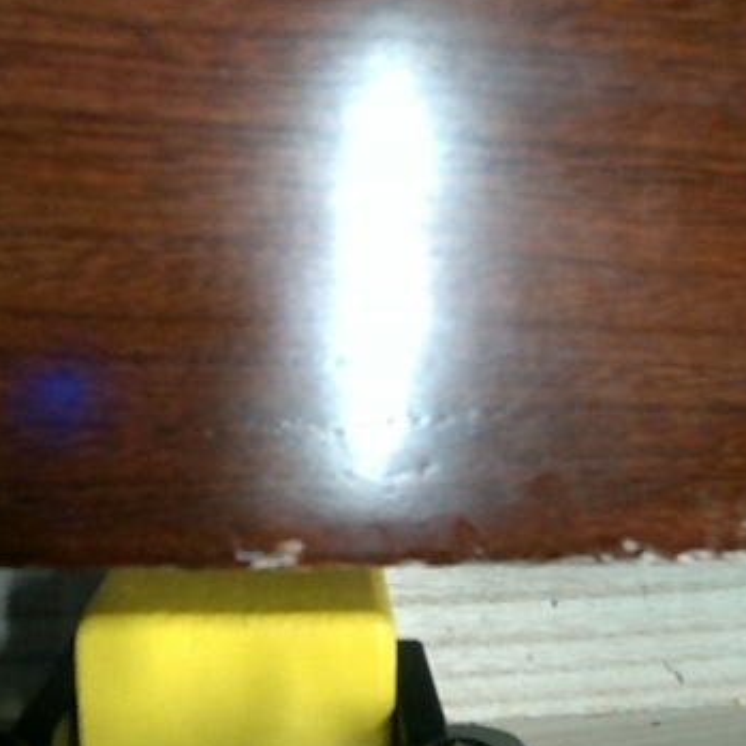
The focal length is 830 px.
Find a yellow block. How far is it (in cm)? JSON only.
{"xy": [238, 691], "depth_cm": 12.5}
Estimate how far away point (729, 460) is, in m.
0.104
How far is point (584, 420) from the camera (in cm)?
9.9
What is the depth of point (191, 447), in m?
0.090
